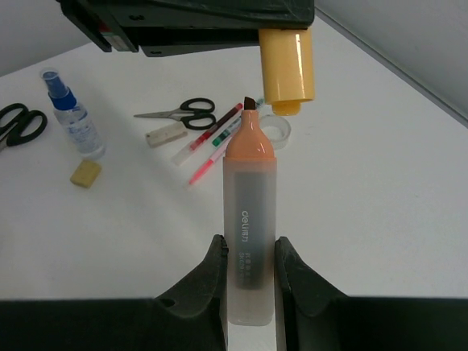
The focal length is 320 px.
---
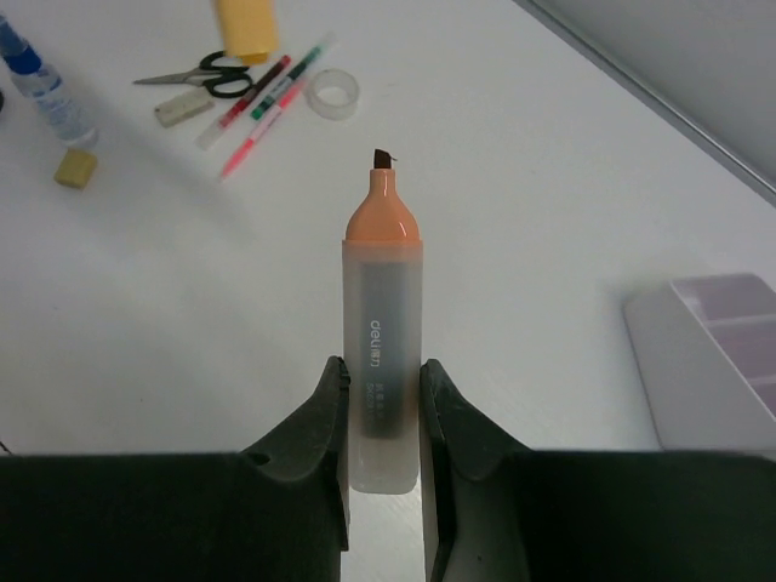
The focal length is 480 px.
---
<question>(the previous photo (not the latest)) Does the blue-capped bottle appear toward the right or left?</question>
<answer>left</answer>
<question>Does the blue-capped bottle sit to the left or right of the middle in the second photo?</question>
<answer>left</answer>
